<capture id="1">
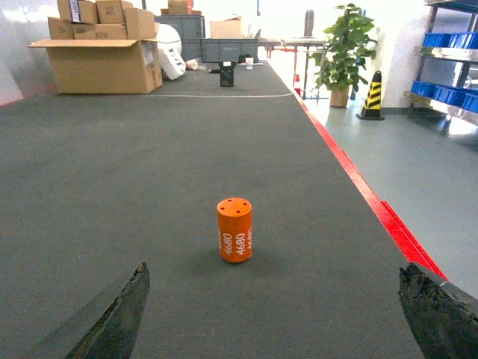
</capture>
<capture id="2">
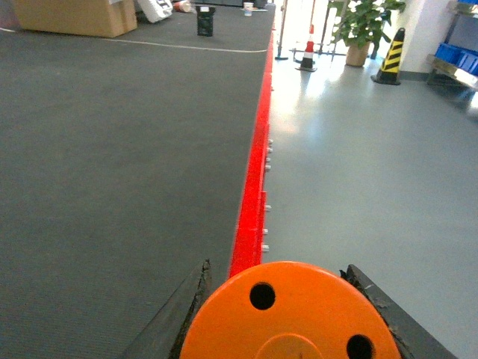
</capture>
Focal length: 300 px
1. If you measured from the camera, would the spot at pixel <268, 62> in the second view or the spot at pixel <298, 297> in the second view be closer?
the spot at pixel <298, 297> in the second view
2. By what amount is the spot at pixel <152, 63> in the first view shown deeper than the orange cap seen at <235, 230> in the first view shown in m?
1.158 metres
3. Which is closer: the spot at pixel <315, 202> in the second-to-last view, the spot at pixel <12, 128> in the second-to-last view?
the spot at pixel <315, 202> in the second-to-last view
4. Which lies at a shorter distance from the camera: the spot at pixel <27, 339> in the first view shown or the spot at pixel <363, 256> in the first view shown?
the spot at pixel <27, 339> in the first view shown
